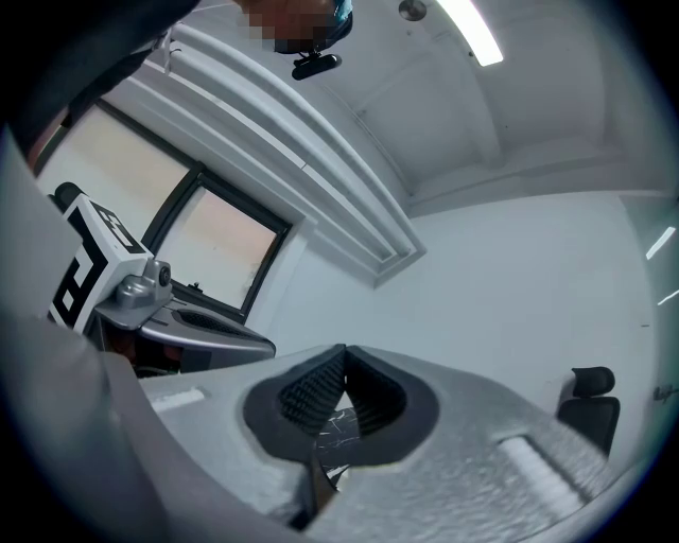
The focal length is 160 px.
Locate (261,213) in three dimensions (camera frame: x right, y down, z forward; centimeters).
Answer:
(-69.5, -45.2, 128.2)

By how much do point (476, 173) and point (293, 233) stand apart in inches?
95.85

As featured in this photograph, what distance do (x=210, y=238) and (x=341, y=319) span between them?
1.347 meters

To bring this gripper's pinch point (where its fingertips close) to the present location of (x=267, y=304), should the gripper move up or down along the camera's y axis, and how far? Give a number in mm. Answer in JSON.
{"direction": "down", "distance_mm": 228}

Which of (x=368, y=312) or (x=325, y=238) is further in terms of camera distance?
(x=368, y=312)

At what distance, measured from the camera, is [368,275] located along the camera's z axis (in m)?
1.816

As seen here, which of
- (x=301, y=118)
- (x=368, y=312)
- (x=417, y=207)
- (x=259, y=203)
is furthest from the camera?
(x=417, y=207)

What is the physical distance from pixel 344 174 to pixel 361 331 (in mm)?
1527

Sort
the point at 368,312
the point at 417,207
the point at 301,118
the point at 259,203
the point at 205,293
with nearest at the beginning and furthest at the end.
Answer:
the point at 301,118, the point at 205,293, the point at 259,203, the point at 368,312, the point at 417,207

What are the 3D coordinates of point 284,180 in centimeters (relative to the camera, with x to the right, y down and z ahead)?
(-45.8, -68.9, 117.8)

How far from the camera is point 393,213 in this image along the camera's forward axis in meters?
1.226

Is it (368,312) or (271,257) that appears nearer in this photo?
(271,257)

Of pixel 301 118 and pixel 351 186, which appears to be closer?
pixel 301 118

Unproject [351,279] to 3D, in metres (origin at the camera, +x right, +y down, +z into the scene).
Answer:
(0.108, 0.144, 1.636)

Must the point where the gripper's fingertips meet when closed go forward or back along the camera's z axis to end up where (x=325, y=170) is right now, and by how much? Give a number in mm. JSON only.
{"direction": "forward", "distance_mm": 927}

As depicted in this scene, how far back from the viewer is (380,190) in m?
1.058

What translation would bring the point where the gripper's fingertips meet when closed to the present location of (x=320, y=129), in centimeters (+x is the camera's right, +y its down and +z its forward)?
(-10.9, -83.4, 65.1)

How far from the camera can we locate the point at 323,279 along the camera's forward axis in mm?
1411

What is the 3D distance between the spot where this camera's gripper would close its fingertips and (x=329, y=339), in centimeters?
144.2

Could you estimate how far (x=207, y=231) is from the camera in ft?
3.402

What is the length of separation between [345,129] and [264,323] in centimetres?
212.8

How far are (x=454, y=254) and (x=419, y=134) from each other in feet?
5.315

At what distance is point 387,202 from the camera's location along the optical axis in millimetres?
1139

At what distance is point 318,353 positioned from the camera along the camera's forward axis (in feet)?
0.306

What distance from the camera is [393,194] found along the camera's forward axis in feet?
6.694

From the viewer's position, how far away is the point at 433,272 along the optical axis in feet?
4.647

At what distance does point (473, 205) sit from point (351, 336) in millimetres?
1913
